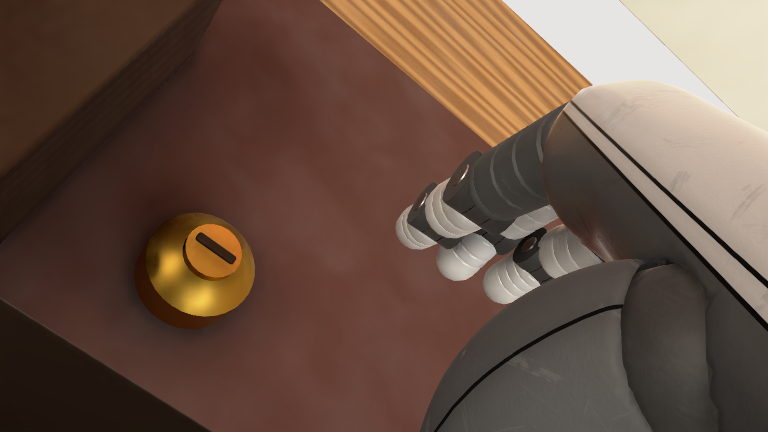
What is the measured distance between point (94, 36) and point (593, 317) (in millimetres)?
256

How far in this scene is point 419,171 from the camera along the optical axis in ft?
1.581

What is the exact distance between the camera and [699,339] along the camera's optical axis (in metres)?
0.092

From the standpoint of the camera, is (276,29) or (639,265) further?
(276,29)

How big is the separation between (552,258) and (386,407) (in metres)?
0.168

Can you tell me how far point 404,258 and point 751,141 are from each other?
1.096 ft

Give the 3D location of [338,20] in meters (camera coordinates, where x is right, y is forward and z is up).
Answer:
(-0.036, 0.504, 0.153)

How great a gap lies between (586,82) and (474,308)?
34.8cm

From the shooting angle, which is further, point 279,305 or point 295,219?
point 295,219

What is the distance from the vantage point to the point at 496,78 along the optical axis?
59.7 cm

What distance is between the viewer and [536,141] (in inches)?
7.16

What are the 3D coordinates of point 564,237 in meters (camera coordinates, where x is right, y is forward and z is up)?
(0.072, 0.256, -0.009)

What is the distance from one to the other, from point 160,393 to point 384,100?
0.898ft

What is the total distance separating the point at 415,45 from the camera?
21.69 inches

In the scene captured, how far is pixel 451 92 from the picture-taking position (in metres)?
0.551

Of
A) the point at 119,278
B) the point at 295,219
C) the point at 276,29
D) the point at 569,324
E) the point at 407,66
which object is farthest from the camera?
the point at 407,66

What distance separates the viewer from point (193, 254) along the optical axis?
30.5 centimetres

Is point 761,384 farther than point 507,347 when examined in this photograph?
No

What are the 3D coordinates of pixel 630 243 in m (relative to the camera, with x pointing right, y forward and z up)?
(0.044, 0.116, -0.005)

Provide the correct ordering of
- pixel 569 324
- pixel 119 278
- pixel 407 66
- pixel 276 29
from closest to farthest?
pixel 569 324, pixel 119 278, pixel 276 29, pixel 407 66

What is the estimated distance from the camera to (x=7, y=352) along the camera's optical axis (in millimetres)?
97

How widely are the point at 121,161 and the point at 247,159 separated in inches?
2.98

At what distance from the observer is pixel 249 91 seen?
42.5 cm
